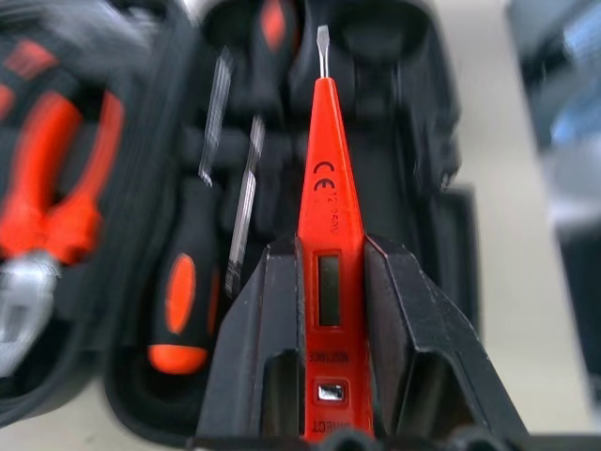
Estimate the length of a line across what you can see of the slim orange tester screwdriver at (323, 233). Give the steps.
Actual size ≈ 1.6 cm
Endpoints: (296, 235), (363, 232)
Size in the image = √((363 − 296)² + (235 − 232)²) = 67 px
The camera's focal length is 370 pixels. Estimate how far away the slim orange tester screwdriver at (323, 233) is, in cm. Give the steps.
Depth = focal length × actual size ÷ size in the image = 370 × 1.6 ÷ 67 = 8.8 cm
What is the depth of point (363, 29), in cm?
21.5
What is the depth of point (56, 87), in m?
0.193
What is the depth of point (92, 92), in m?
0.200
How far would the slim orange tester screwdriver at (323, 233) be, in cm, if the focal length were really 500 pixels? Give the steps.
Depth = focal length × actual size ÷ size in the image = 500 × 1.6 ÷ 67 = 11.9 cm
